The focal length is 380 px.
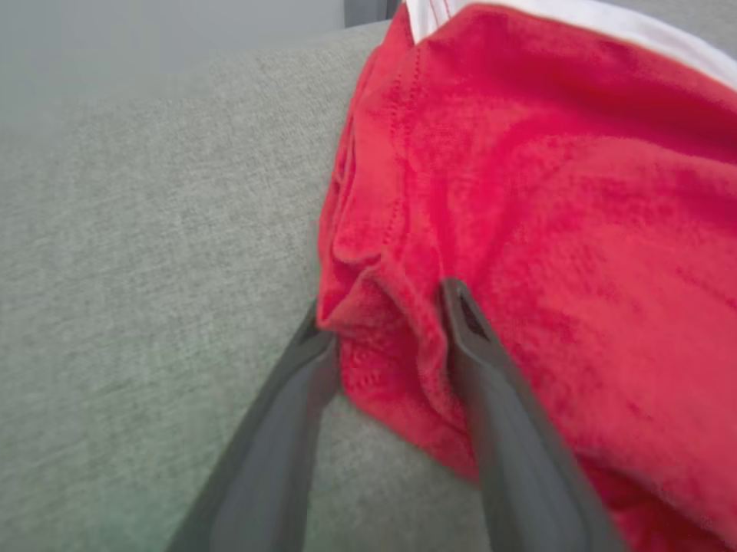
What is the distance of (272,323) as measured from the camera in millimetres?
93

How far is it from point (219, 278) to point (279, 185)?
0.105ft

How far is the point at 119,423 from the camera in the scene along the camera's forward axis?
0.086 meters

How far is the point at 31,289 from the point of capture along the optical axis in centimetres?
10.2

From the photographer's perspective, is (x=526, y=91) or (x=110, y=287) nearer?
(x=110, y=287)

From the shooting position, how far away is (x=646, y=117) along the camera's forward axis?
4.88 inches

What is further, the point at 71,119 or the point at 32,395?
the point at 71,119

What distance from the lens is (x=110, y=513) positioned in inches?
3.11

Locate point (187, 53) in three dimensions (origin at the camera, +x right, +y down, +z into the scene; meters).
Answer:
(-0.184, -0.228, 0.389)

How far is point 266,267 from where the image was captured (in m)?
0.100

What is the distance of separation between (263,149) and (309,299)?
54 millimetres

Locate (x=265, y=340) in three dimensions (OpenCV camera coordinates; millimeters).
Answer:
(-24, 15, 92)

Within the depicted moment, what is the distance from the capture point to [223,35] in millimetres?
385

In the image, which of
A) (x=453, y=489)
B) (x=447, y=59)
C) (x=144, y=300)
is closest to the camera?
(x=453, y=489)

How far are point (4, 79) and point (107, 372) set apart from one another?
1.446 ft

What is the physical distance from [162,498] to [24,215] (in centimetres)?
9.2

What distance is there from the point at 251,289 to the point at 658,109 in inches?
5.79

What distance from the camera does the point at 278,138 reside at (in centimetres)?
12.1

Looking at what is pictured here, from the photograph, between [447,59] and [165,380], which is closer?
[165,380]

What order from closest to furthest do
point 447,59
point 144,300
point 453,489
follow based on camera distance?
point 453,489 < point 144,300 < point 447,59

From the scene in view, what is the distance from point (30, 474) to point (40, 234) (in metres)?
0.064

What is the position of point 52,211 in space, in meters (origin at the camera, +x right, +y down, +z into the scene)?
(-0.091, -0.019, 0.113)

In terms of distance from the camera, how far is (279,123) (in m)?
0.124
